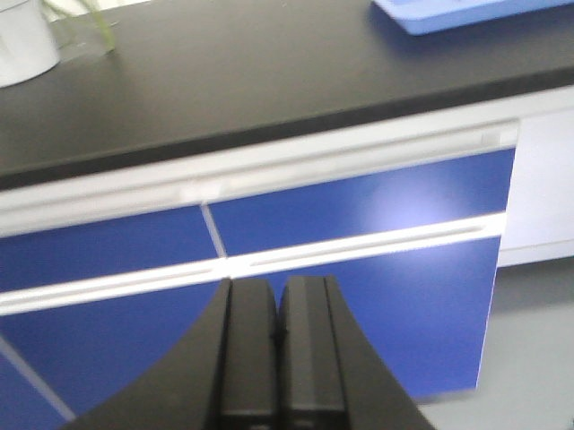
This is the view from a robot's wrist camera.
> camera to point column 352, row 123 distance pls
It's 46.9 centimetres away.
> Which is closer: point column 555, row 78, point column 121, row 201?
Point column 555, row 78 is in front.
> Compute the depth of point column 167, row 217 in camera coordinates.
It's about 56.9 centimetres away.
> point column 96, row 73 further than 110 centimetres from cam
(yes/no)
no
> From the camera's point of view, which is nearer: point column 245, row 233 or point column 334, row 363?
Point column 334, row 363 is nearer.
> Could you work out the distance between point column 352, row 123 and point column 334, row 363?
It comes to 40.6 centimetres.
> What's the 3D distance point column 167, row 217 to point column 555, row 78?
The distance is about 46.5 centimetres.
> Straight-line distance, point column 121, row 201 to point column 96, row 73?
~27.0 centimetres
